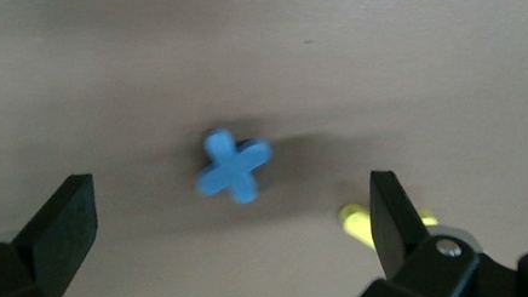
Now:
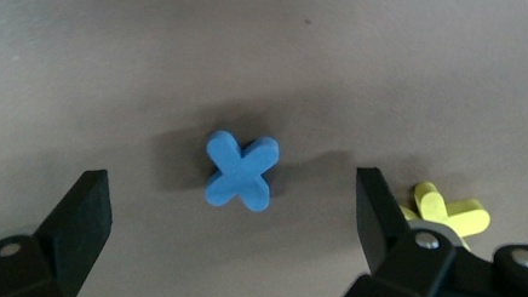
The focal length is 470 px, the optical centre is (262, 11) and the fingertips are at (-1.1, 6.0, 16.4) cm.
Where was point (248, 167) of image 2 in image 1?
[240, 163]
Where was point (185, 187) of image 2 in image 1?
[179, 176]
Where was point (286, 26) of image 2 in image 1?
[289, 43]
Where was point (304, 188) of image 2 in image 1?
[287, 185]
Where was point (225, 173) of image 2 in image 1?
[218, 166]
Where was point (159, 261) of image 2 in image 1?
[145, 242]
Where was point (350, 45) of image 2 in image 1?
[342, 66]
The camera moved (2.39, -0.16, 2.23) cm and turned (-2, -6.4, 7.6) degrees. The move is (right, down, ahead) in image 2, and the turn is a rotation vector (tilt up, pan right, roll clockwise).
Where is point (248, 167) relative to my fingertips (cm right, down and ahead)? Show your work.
Same point in image 1: (240, 163)
Lens distortion: small
Without the rotation = (240, 163) rotated by (2, 6.4, -7.6) degrees = (311, 144)
Shift in x = 311 - 248 = 63 px
Pixels from centre = 311 - 262 = 49 px
Depth = (focal length * move right - pixels from centre * move ahead) / shift = (470 * 2.39 - 49 * 2.23) / 63 = (1123.3 - 109.27) / 63 = 1014.03 / 63 = 16.1 cm
Right of the camera = (x - centre x) * depth / focal length = (248 - 262) * 16.1 / 470 = -0.5 cm
Down from the camera = (y - centre y) * depth / focal length = (167 - 11) * 16.1 / 470 = 5.3 cm
Offset = (right, down, depth) - fingertips = (-0.5, 5.3, 16.1) - (-1.1, 6.0, 16.4) = (0.6, -0.7, -0.3) cm
If I closed now, would that point be between the fingertips? yes
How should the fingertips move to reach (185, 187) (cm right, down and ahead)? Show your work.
Same point in image 1: (179, 176)
Lens distortion: small
Without the rotation = (179, 176) rotated by (2, 6.4, -7.6) degrees = (254, 162)
Shift in x = 254 - 185 = 69 px
Pixels from centre = 254 - 262 = -8 px
Depth = (focal length * move right - pixels from centre * move ahead) / shift = (470 * 2.39 - (-8) * 2.23) / 69 = (1123.3 - (-17.84)) / 69 = 1141.14 / 69 = 16.5 cm
Right of the camera = (x - centre x) * depth / focal length = (185 - 262) * 16.5 / 470 = -2.7 cm
Down from the camera = (y - centre y) * depth / focal length = (187 - 11) * 16.5 / 470 = 6.2 cm
Offset = (right, down, depth) - fingertips = (-2.7, 6.2, 16.5) - (-1.1, 6.0, 16.4) = (-1.6, 0.2, 0.1) cm
If I closed now, would that point be between the fingertips? yes
